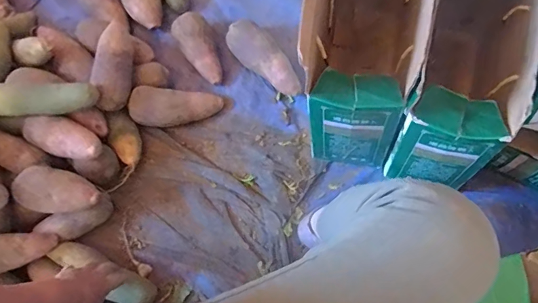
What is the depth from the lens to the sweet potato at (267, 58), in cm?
85.7
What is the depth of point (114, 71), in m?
0.766
